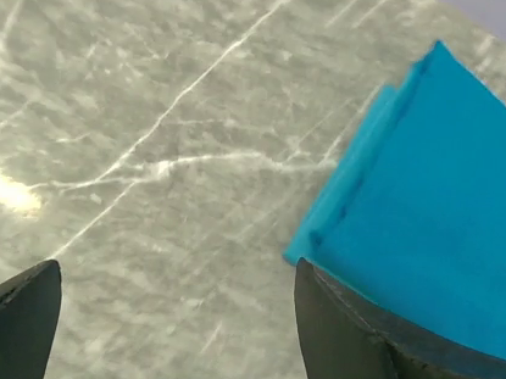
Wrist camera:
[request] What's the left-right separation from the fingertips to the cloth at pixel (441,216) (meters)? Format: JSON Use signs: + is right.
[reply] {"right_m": 0.201}
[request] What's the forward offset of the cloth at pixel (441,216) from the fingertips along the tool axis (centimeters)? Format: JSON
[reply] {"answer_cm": 16.0}
